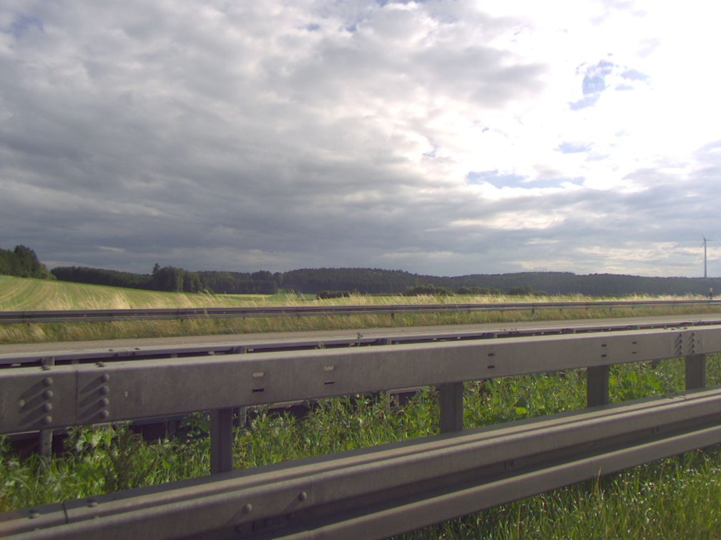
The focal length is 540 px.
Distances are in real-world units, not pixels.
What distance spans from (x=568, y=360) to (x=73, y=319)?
1408cm

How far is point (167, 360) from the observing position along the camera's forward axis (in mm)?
10019

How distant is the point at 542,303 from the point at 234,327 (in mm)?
15210

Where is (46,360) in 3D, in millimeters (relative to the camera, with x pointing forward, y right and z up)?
(9502, -5807, -1605)

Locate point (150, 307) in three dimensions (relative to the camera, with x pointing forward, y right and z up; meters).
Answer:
(14.97, -6.00, -1.02)

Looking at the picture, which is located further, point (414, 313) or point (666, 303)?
point (666, 303)

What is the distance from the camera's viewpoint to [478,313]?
22.5 meters

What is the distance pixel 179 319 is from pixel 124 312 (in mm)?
1587

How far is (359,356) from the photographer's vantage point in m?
4.68

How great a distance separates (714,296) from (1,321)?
124 feet

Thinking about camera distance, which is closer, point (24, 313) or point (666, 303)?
point (24, 313)

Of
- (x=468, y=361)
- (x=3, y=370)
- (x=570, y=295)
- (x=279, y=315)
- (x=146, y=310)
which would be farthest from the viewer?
(x=570, y=295)

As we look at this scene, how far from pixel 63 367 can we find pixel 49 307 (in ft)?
18.2

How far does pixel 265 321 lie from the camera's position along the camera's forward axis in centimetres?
1709

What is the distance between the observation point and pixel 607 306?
28.3 metres

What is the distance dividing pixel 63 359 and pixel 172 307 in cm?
565

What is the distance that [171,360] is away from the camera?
33.1 ft

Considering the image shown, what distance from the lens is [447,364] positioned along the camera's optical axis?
1039cm

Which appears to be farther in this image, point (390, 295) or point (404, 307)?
point (390, 295)

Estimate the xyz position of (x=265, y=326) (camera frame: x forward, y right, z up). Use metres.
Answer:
(16.57, -2.97, -1.71)

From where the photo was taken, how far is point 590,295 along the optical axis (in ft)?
90.6

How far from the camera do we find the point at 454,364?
10415 mm

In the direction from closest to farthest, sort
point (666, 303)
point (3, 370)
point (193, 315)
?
point (3, 370) → point (193, 315) → point (666, 303)
